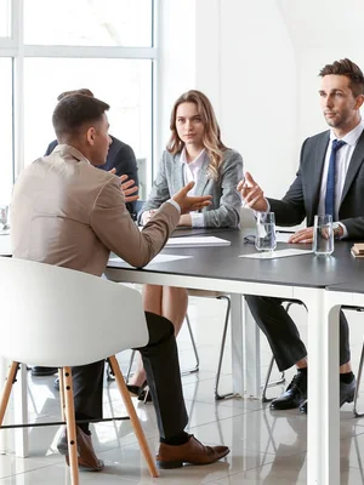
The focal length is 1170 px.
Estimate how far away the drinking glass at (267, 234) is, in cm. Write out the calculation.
Edge pixels: (265, 212), (265, 251)
True span: about 13.4 cm
Span in pixels = 251 - 212 = 39 px
Distance from the camera = focal length * true span / span in pixels = 1170 * 13.4 / 39 = 402.0 cm
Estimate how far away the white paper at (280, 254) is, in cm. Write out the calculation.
Edge pixels: (240, 257), (311, 250)
True span: about 24.3 cm
Span in pixels = sqrt((311 - 240)^2 + (257 - 250)^2) = 71 px
Distance from the camera = focal length * true span / span in pixels = 1170 * 24.3 / 71 = 400.4 cm
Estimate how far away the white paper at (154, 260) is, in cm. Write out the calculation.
Edge pixels: (108, 262), (192, 256)
True span: about 27.9 cm
Span in pixels = sqrt((192 - 108)^2 + (262 - 256)^2) = 84 px
Distance from the camera = focal length * true span / span in pixels = 1170 * 27.9 / 84 = 388.6 cm
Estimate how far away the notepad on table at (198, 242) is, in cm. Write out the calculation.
Edge pixels: (166, 242), (230, 241)
True span: about 23.2 cm
Span in pixels = sqrt((230 - 166)^2 + (242 - 241)^2) = 64 px
Distance from the camera = focal length * true span / span in pixels = 1170 * 23.2 / 64 = 424.1 cm
